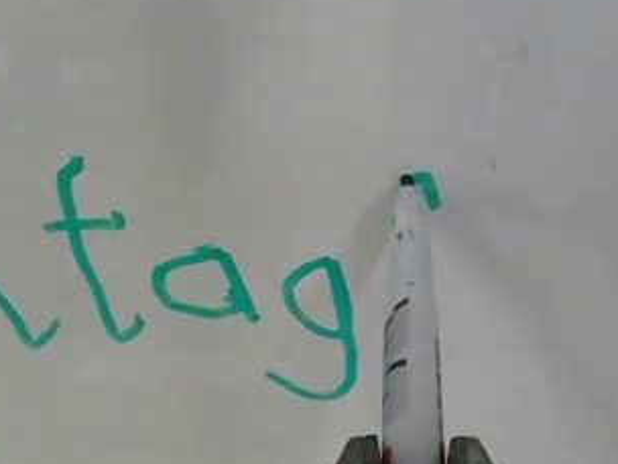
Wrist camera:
Estimate the camera's range to the spot at pixel (389, 180).

Approx. 18.5 centimeters.

does the spot at pixel (110, 322) sit further than 50 centimeters away from the lens

Nope.

How far from the camera would you say the spot at pixel (356, 342) is?

Approx. 21.6 centimeters.

Distance of the spot at pixel (610, 76) from the lens?

Approx. 16.4 centimeters.

Which object, the spot at pixel (66, 324) or the spot at pixel (303, 90), has more distance to the camera?

The spot at pixel (66, 324).

From the camera, how far is the spot at pixel (244, 450)?

Approx. 24.9 centimeters.

